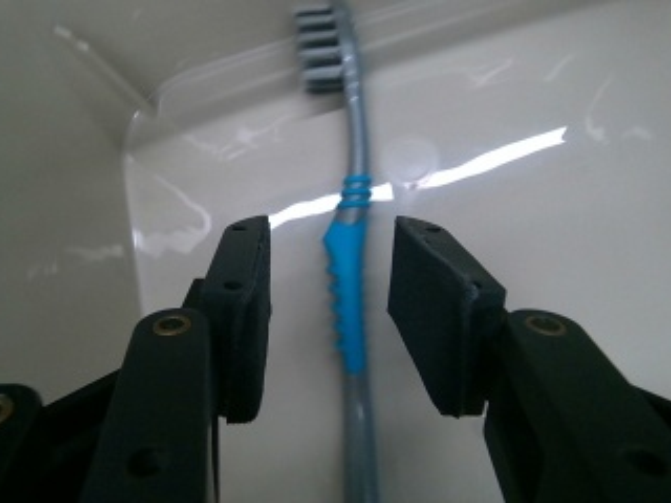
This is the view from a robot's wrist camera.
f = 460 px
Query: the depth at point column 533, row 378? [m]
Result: The camera is 0.063m from point column 533, row 378.
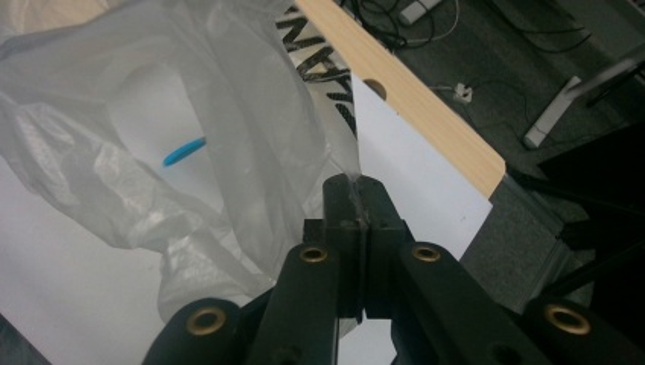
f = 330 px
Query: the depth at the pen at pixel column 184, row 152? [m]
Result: The camera is 0.407m from the pen at pixel column 184, row 152.
